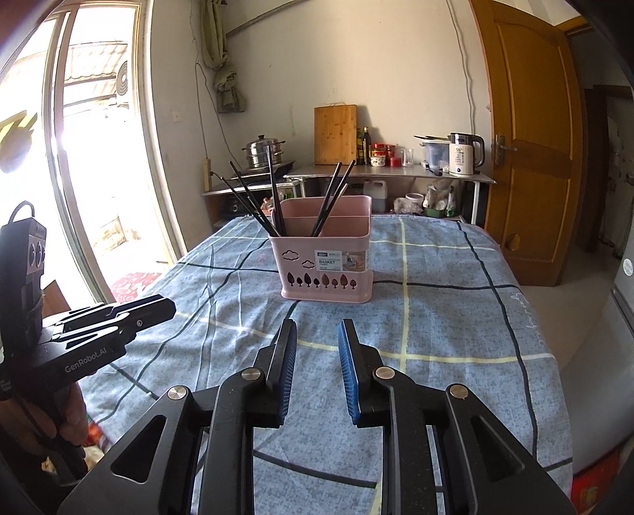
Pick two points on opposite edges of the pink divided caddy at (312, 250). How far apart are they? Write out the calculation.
Physical size ≈ 13.9 cm
Edge pixels: (273, 251), (368, 249)
Size in pixels = √((368 - 273)² + (251 - 249)²) = 95 px
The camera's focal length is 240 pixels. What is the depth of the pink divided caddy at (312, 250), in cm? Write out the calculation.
Distance = focal length · physical size / size in pixels = 240 · 13.9 / 95 = 35.1 cm
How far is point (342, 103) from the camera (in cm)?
143.3
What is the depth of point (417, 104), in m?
1.27
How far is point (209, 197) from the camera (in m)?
1.59
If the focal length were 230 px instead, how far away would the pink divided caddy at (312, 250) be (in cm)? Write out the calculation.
Distance = focal length · physical size / size in pixels = 230 · 13.9 / 95 = 33.7 cm
